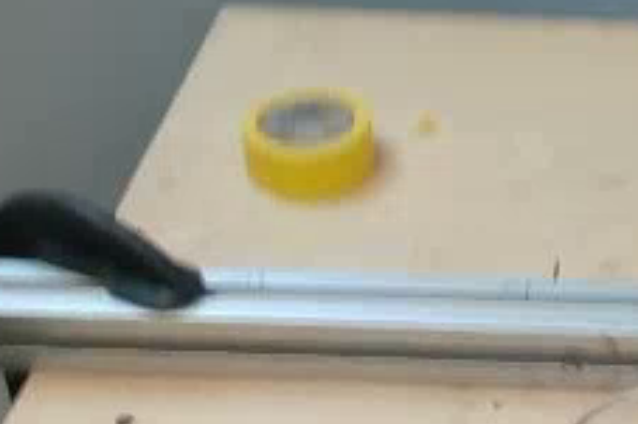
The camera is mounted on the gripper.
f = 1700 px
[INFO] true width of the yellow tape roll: 2.2 in
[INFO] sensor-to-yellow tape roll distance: 28.9 in
